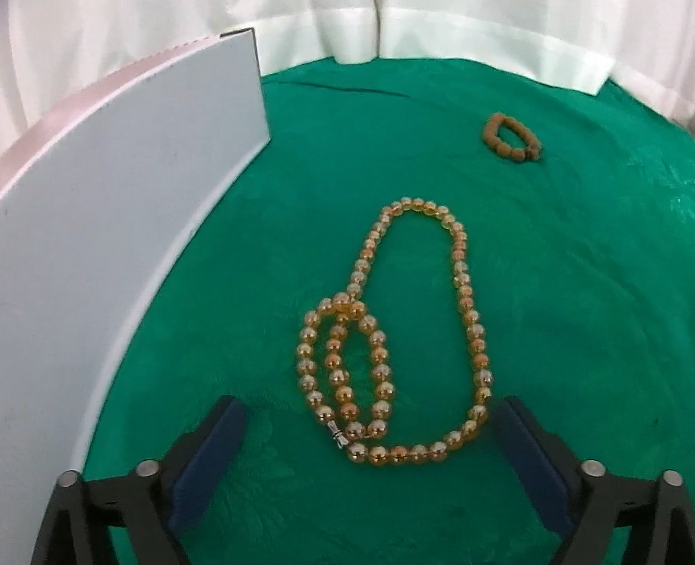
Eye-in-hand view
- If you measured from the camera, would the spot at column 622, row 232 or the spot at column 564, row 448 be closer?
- the spot at column 564, row 448
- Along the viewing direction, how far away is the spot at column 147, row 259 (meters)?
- 0.147 meters
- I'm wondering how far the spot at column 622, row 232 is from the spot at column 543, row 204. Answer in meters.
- 0.071 meters
